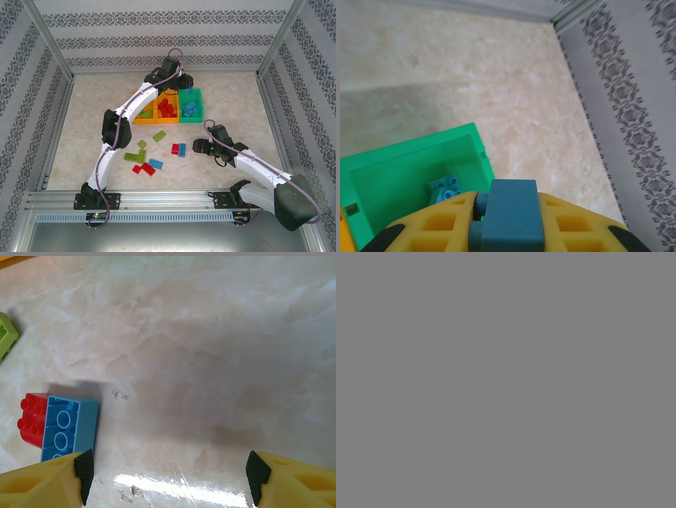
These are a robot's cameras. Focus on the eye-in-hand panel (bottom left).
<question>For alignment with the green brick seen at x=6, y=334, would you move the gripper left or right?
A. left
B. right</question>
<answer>A.</answer>
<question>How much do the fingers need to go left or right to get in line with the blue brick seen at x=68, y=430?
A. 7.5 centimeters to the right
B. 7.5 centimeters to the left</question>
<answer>B.</answer>
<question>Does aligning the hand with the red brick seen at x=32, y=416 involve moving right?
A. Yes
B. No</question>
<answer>B.</answer>
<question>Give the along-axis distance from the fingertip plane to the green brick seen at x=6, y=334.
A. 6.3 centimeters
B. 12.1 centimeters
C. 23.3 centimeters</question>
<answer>B.</answer>
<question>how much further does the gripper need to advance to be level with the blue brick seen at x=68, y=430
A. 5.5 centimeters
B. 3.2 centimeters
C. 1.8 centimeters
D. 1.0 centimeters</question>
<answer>A.</answer>
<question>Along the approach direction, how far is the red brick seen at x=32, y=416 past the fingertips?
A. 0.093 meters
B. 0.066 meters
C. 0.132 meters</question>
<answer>B.</answer>
